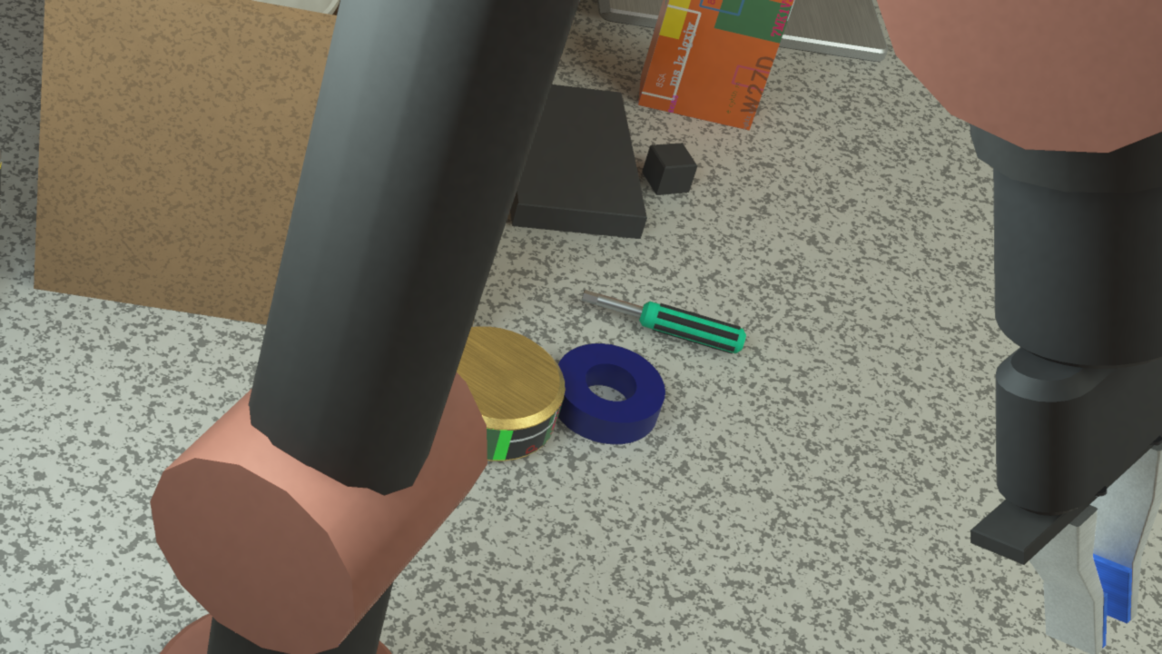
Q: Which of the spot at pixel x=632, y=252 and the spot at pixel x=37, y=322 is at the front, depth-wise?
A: the spot at pixel x=37, y=322
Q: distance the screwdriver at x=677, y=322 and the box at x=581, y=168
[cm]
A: ~15.1 centimeters
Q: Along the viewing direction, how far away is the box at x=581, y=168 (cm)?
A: ~129.8 centimeters
